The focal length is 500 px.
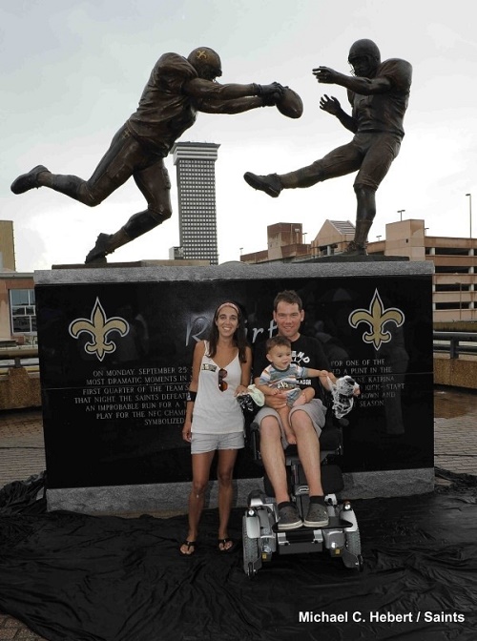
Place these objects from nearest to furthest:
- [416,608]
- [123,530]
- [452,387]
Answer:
[416,608], [123,530], [452,387]

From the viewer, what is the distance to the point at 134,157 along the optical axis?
5.15 meters

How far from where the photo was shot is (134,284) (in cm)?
484

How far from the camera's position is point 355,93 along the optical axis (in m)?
5.36

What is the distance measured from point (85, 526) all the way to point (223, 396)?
191 centimetres

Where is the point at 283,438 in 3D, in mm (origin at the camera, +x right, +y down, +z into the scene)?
(328, 853, 3643)

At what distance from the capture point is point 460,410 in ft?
28.8

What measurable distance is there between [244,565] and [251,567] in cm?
5

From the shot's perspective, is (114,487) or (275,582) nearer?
(275,582)

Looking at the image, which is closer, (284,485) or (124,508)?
(284,485)

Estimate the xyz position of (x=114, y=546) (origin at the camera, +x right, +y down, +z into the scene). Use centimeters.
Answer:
(-101, 183, 408)

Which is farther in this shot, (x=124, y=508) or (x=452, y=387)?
(x=452, y=387)

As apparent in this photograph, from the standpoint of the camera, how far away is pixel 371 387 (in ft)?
16.4

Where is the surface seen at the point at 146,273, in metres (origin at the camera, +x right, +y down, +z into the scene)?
(-0.88, -0.45, 4.82)

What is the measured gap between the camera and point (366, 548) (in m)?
3.89

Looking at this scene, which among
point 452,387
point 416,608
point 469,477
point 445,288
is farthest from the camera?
point 445,288

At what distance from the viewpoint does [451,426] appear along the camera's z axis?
25.2ft

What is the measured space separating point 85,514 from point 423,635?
315 cm

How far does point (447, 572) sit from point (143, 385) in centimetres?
295

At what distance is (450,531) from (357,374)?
5.16 feet

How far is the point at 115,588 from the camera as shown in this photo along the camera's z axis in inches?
137

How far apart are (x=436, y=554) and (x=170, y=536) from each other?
82.5 inches

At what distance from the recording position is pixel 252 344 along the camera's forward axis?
4789 millimetres
